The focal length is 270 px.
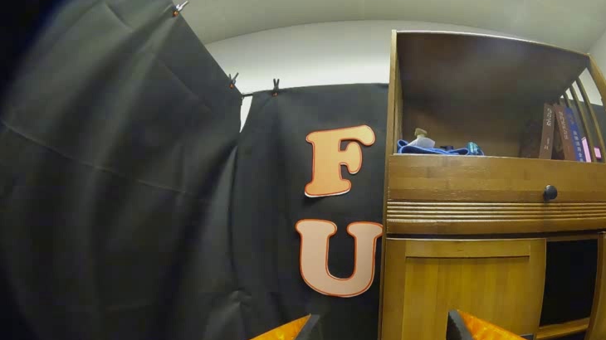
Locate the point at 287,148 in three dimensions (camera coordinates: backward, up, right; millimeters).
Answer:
(-1119, 101, -67)

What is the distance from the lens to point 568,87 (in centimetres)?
49.2

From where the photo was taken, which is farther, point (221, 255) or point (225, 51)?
point (225, 51)

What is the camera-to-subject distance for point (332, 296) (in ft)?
2.75

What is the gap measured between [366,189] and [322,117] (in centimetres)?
42.6

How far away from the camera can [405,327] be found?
0.34 metres

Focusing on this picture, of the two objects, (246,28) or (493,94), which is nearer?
(493,94)

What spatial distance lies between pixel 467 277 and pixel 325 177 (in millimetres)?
703

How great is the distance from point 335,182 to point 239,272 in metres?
0.54

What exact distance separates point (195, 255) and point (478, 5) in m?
2.57

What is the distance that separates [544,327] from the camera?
0.822 feet

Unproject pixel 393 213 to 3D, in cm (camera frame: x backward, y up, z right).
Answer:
(-39.3, -7.8, 14.1)

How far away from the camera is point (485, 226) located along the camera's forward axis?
32.4cm

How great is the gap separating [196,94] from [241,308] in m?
0.90

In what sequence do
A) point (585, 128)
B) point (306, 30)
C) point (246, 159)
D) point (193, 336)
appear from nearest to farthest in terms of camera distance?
point (585, 128)
point (193, 336)
point (246, 159)
point (306, 30)

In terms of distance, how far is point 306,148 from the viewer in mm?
1078

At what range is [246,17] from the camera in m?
2.21

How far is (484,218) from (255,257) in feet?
2.81

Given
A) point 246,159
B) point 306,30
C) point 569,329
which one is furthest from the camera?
point 306,30

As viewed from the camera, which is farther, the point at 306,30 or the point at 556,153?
the point at 306,30

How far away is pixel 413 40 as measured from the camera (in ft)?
2.02

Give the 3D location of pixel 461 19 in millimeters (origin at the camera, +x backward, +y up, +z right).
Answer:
(-1633, 1539, 1189)

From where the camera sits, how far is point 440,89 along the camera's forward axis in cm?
75.5
